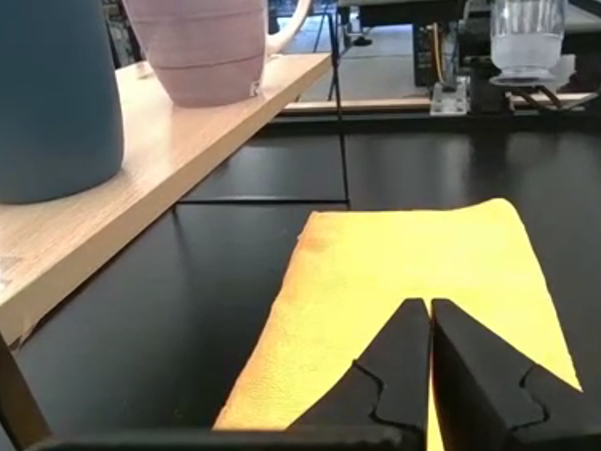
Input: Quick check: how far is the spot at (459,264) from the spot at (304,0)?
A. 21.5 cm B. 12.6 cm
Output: A
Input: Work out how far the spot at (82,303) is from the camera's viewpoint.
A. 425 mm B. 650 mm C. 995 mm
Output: A
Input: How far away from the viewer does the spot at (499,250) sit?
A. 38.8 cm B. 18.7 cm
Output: A
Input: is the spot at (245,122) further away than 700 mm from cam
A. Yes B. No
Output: B
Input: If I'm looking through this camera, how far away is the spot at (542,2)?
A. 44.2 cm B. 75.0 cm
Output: A
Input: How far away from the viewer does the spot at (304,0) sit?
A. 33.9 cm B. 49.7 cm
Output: A
